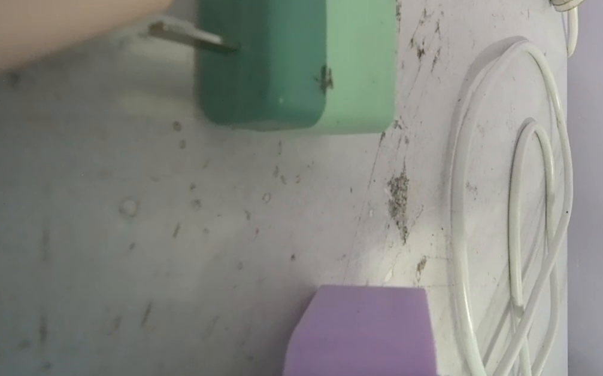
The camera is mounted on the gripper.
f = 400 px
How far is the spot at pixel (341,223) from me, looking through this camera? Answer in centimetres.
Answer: About 13.4 centimetres from the camera.
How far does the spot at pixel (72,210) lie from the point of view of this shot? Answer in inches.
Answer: 3.2 inches from the camera.
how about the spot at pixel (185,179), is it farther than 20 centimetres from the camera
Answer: No
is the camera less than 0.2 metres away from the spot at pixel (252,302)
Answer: Yes
